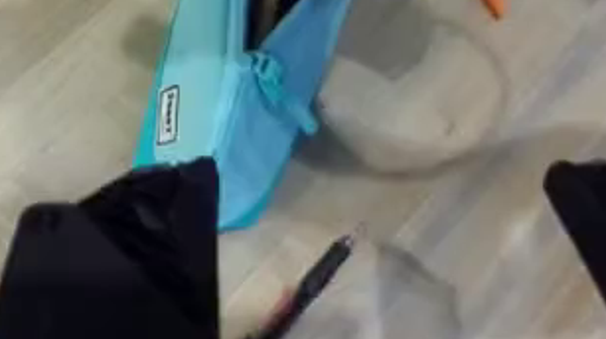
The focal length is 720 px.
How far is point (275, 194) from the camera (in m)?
0.425
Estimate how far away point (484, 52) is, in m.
0.466
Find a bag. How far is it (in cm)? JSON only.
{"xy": [241, 69], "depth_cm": 34.2}
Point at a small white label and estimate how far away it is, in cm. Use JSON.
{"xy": [168, 99], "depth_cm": 39.1}
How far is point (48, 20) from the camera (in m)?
0.453
